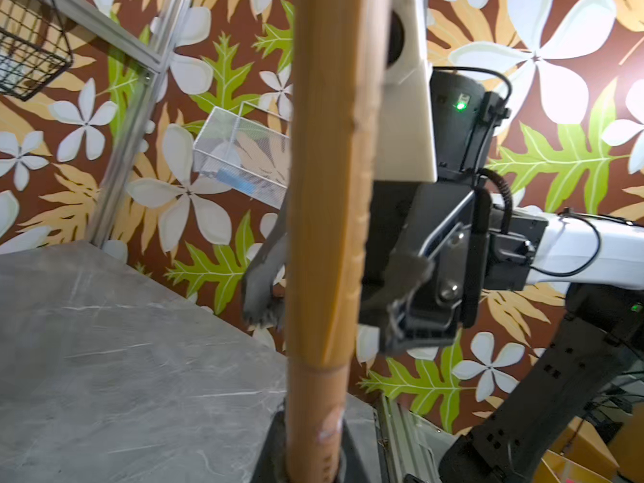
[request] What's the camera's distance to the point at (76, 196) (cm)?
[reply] 62.5 cm
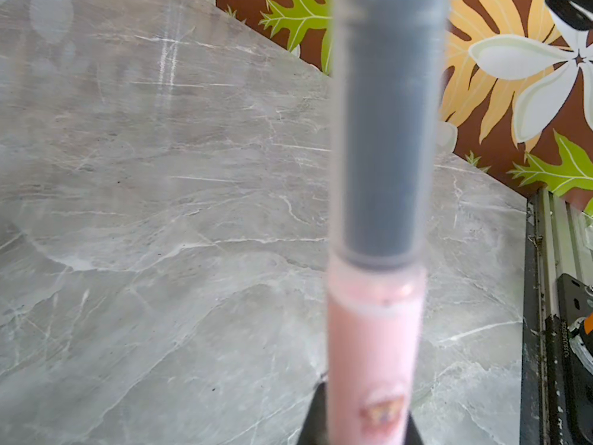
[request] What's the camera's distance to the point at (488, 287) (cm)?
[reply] 40.5 cm
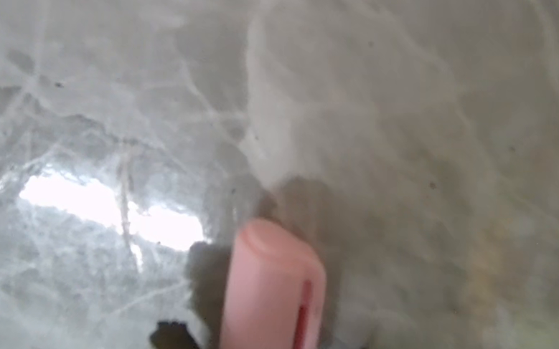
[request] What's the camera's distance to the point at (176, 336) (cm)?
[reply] 10.1 cm
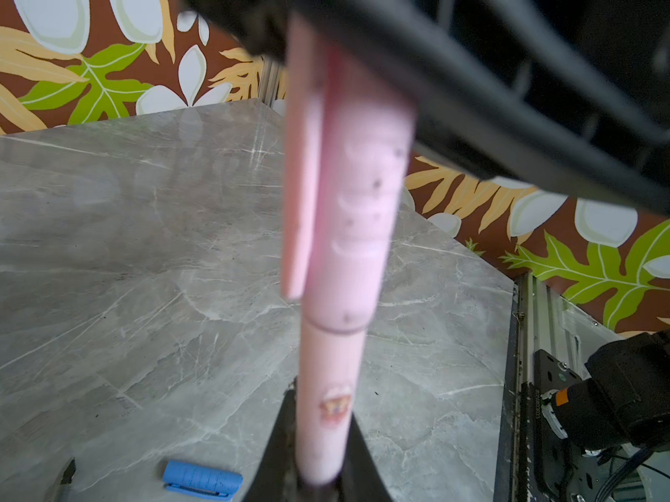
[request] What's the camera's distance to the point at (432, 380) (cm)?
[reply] 36.2 cm
